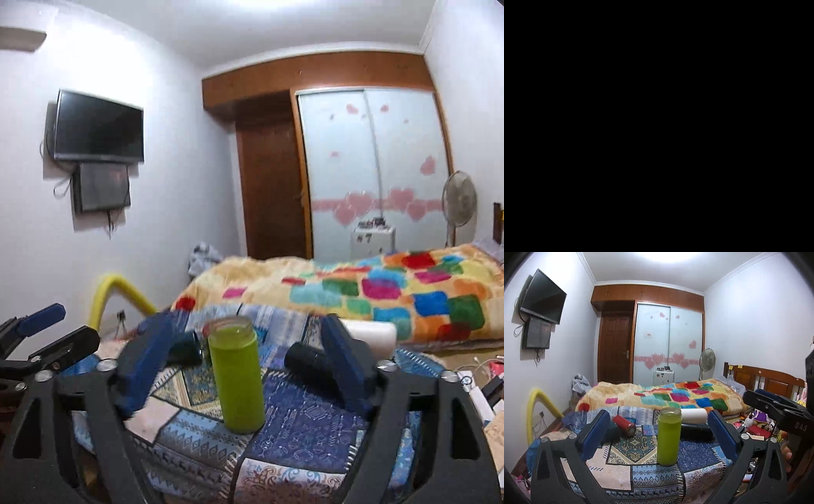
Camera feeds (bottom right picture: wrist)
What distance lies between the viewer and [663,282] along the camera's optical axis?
200.8 centimetres

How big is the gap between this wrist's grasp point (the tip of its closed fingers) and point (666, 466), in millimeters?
274

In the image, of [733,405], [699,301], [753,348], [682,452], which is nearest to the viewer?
[682,452]

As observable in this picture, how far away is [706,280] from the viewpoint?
1.67m

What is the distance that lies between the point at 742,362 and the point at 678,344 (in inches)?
52.94

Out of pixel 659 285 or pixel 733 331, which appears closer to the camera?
pixel 733 331

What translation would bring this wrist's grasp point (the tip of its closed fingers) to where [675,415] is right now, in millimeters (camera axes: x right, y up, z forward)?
(40, -58, 147)

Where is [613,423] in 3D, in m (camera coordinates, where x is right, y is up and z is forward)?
(-0.173, -0.174, 0.397)

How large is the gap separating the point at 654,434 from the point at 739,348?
1.69m

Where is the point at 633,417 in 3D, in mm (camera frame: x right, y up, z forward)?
(-159, -246, 681)

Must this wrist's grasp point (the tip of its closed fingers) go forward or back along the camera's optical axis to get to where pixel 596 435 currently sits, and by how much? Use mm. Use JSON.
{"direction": "back", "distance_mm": 53}

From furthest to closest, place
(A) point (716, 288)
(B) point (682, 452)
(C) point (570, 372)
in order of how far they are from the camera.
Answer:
(A) point (716, 288) → (C) point (570, 372) → (B) point (682, 452)

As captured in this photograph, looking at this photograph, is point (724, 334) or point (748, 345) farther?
point (724, 334)

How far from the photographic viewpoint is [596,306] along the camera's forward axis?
2.14 metres

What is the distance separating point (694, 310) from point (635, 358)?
5.610 feet

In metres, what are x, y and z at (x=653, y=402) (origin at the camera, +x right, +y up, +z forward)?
(-0.042, -0.178, 0.824)

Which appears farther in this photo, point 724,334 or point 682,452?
point 724,334

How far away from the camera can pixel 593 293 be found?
181.8cm

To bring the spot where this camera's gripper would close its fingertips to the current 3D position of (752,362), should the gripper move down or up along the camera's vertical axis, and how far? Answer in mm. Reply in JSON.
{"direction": "up", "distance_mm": 221}

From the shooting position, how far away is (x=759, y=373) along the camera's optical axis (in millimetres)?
1070

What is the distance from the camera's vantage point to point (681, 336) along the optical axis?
2.37m

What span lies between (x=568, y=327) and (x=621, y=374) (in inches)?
70.46

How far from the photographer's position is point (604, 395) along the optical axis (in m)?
0.87

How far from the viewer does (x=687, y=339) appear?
2.39 metres

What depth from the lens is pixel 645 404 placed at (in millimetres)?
786

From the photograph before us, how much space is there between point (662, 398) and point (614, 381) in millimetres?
2237

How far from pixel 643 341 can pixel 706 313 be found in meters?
1.57
